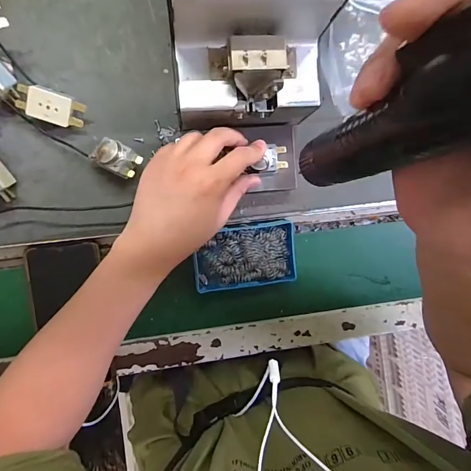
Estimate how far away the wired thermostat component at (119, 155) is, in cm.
36.4
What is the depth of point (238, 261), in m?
0.41
